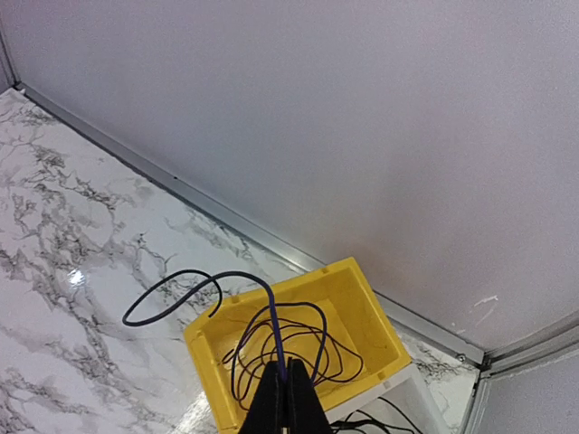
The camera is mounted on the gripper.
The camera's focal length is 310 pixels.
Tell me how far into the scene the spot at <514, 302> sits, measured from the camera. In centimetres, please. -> The spot at <514, 302> sits about 26.5 cm away.
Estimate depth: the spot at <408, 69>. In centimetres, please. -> That's 18.5 cm.
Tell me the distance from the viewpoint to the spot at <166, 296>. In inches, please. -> Looks like 12.9 in.
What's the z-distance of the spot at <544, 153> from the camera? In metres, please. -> 0.164 m.
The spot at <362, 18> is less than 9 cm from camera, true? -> No.
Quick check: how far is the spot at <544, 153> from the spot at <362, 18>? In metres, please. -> Estimated: 0.159 m.
